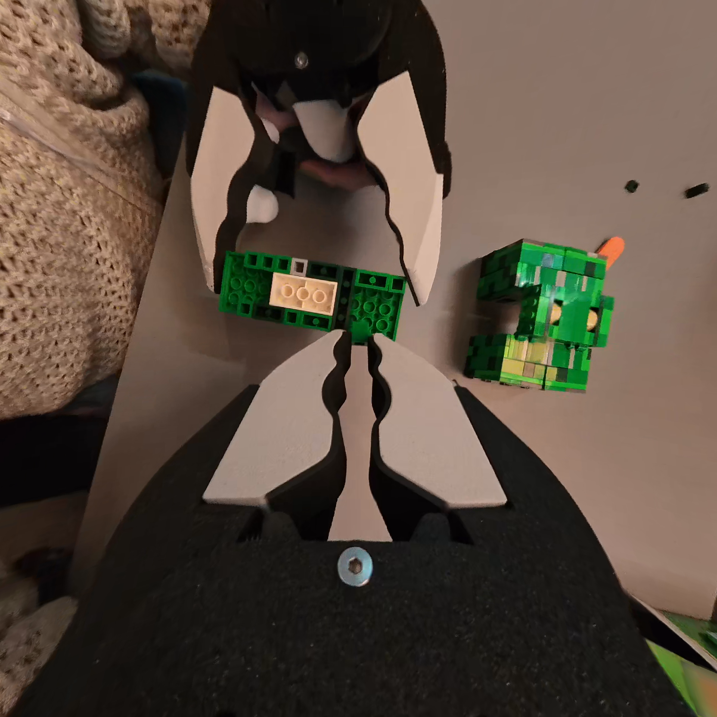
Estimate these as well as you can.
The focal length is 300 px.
So how far away from us is the spot at pixel (360, 266) in this picture, in inches? Return JSON.
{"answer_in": 9.1}
How far is the spot at pixel (530, 7) located from the spot at pixel (369, 214), in inches? Return JSON.
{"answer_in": 8.5}
What's the z-distance of the spot at pixel (369, 214) from the camera, in inches? Return JSON.
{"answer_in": 9.1}
